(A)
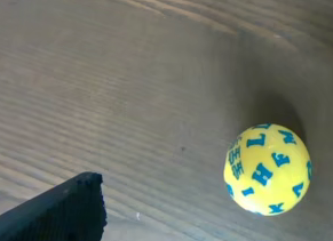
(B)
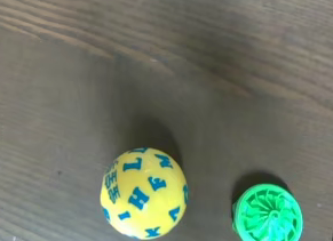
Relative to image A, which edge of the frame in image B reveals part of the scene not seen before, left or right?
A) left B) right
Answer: B
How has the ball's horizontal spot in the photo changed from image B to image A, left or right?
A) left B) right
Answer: B
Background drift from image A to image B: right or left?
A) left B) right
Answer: A
